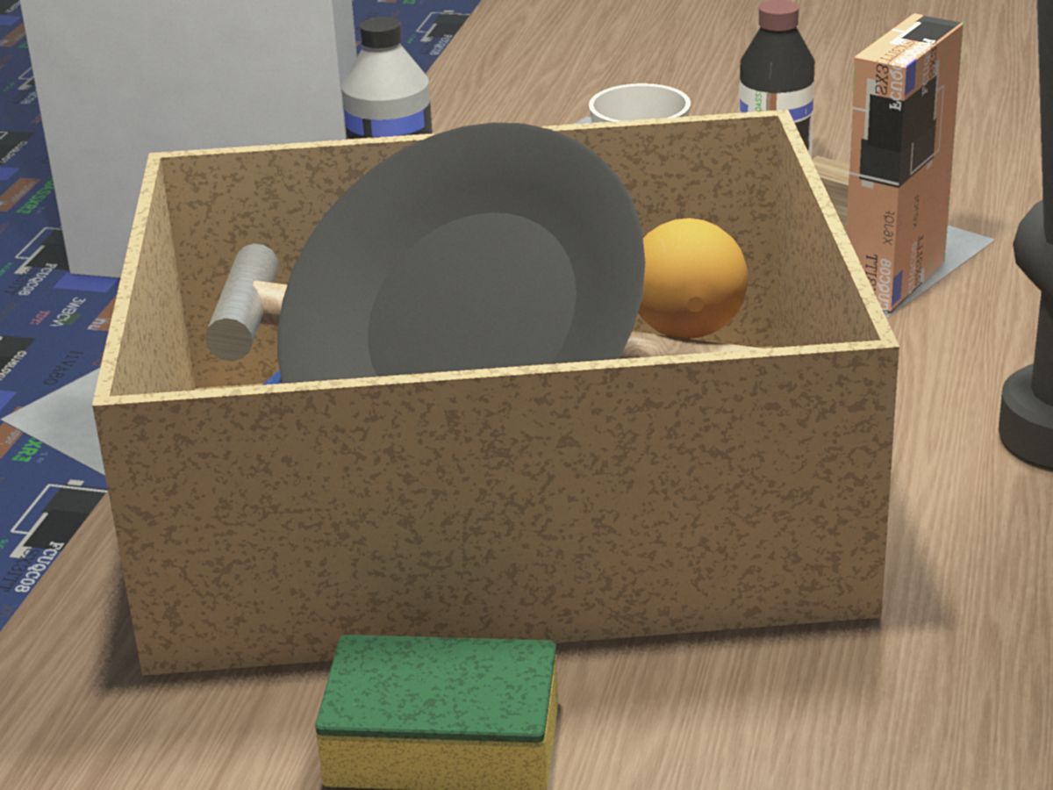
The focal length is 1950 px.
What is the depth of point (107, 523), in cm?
117.2
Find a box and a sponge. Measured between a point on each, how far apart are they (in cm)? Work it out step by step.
Box: at (903, 154), depth ≈ 128.7 cm
Sponge: at (439, 714), depth ≈ 95.0 cm
Difference in the image plane ≈ 42.8 cm
Depth difference = 128.7 - 95.0 = 33.7 cm
Total distance = √(difference in the image plane² + depth difference²) = √(42.8² + 33.7²) = 54.5 cm
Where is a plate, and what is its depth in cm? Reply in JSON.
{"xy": [467, 262], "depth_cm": 112.1}
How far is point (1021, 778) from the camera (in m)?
0.952
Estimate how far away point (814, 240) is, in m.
1.134
